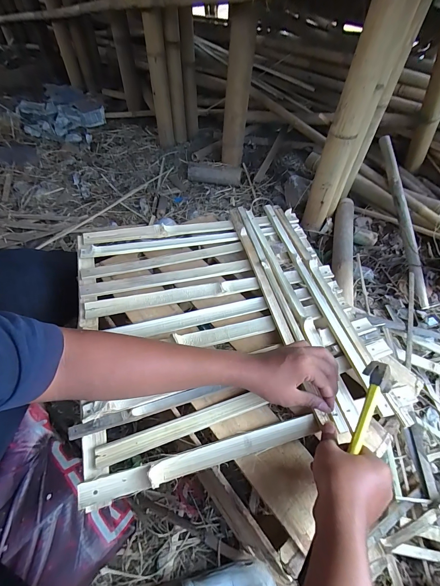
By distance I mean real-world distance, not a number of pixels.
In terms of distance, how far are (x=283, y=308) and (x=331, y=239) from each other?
2.494 feet

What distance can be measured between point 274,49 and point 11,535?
6.822ft

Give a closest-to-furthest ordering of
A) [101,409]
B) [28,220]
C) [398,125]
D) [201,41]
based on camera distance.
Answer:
[101,409] < [28,220] < [398,125] < [201,41]

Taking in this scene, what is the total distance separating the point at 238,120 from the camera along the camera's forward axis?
49.14 inches

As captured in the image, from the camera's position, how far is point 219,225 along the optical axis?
682 mm

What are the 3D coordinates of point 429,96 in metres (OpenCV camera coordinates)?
(0.803, -0.757, 1.096)

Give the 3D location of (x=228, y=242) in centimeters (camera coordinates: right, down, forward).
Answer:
(2.0, -11.6, 65.1)

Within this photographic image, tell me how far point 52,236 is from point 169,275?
69.6cm

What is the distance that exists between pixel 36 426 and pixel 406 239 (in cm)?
123.1

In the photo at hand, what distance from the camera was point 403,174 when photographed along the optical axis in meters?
1.531

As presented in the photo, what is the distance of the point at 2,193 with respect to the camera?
122.0 cm

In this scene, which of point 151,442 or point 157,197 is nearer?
point 151,442

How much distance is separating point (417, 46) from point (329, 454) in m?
2.755

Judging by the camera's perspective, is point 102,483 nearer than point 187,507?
Yes

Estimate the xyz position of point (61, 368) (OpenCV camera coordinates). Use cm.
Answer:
(-19.1, 9.1, 34.3)

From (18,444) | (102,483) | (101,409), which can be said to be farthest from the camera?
(18,444)

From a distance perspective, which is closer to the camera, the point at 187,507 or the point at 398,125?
the point at 187,507

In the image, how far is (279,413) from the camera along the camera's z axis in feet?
1.476

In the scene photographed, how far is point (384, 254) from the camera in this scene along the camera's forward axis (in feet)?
3.757

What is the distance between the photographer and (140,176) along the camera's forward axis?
1.435 meters

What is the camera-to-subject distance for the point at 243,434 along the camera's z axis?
0.414 metres

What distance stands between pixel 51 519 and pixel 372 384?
1.658 feet

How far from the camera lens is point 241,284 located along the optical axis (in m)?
0.574
